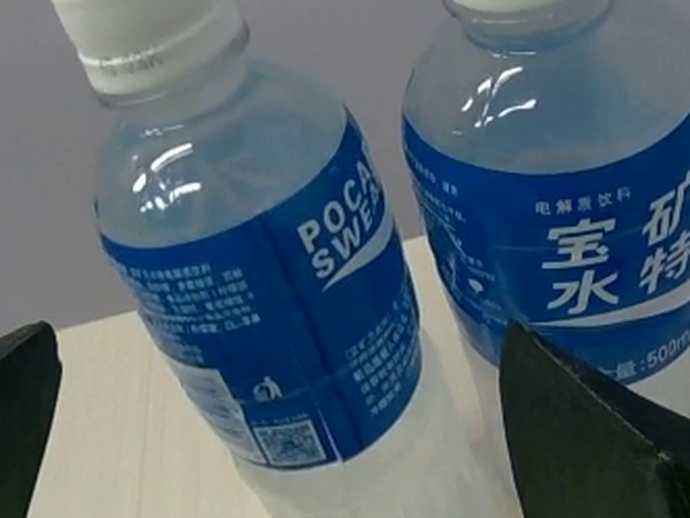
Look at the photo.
**Question:** quick check: pixel (620,375) or pixel (551,250) closer to cam?
**Answer:** pixel (551,250)

**Question:** quick check: pixel (323,163) or pixel (136,435) closer to cam?
**Answer:** pixel (323,163)

**Question:** quick check: pixel (173,483) or pixel (572,508) closer to cam?
**Answer:** pixel (572,508)

**Question:** How far off is pixel (501,306) from whoever took this picture, in meters? Digits only.
**Answer:** 0.175

**Question:** Measure pixel (323,163) to pixel (173,483), straight line. I need it in meters. Digits only.
**Answer:** 0.206

**Question:** Please determine how far apart pixel (572,508) and pixel (620,375) are. I need it in meters. Digits only.
**Answer:** 0.085

